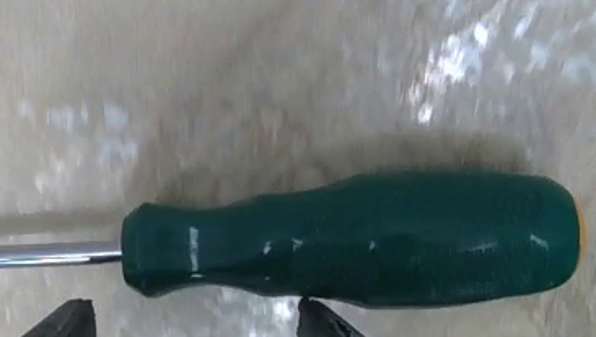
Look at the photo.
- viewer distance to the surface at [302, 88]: 0.146m
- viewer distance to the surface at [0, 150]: 0.146m
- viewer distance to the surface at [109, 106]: 0.145m
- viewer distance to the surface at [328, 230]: 0.135m
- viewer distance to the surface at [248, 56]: 0.143m
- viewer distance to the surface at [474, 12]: 0.143m
